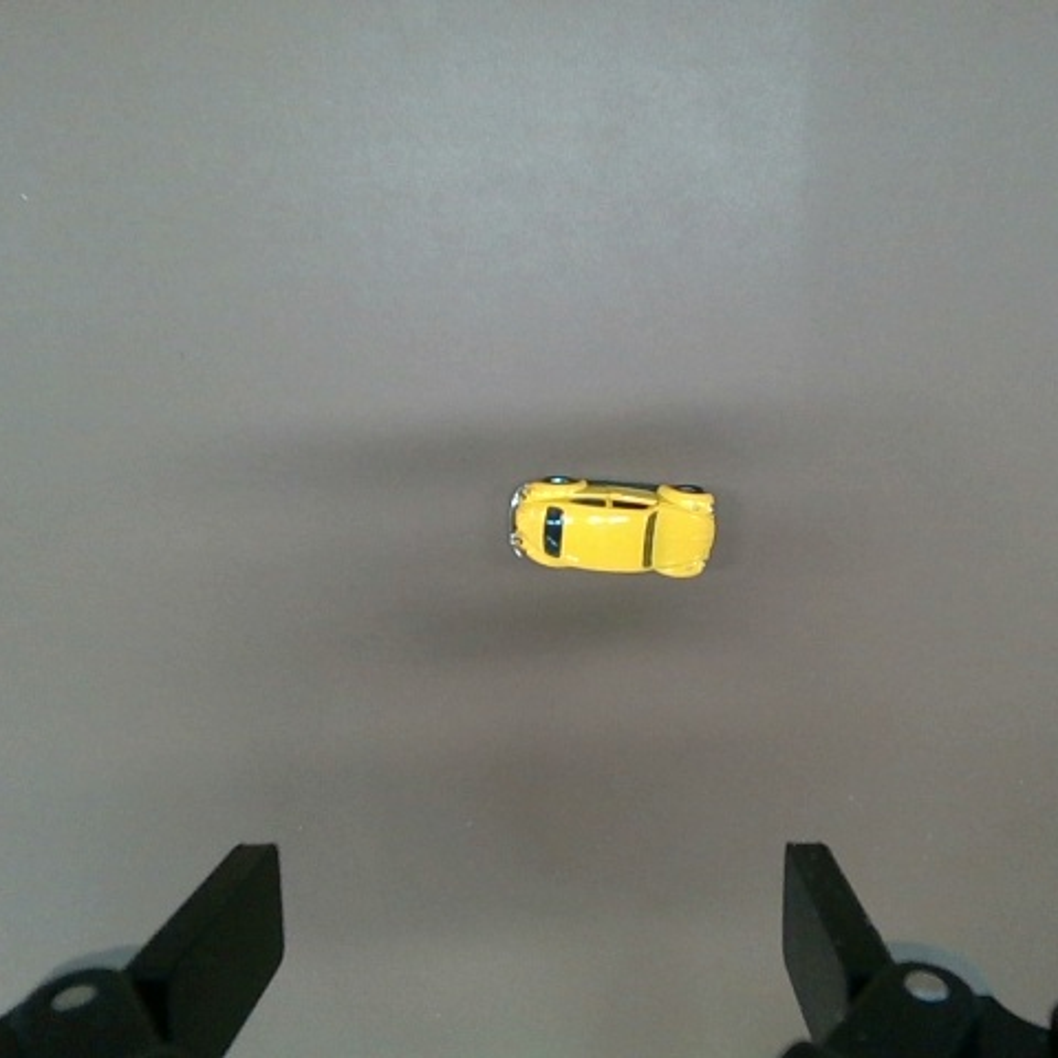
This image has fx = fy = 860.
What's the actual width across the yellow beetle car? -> It measures about 0.048 m.
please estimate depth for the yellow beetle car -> The yellow beetle car sits about 0.436 m away.
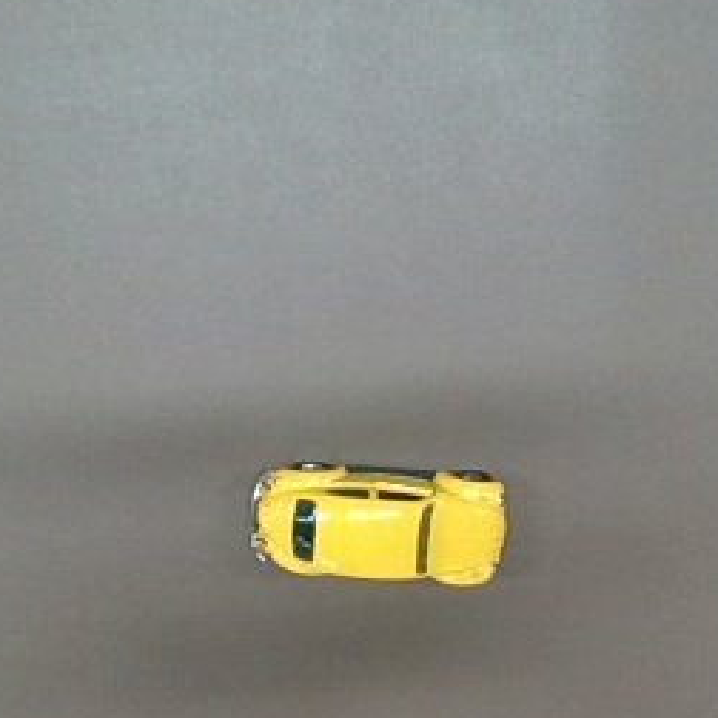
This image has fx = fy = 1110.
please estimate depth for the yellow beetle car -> The yellow beetle car sits about 0.454 m away.
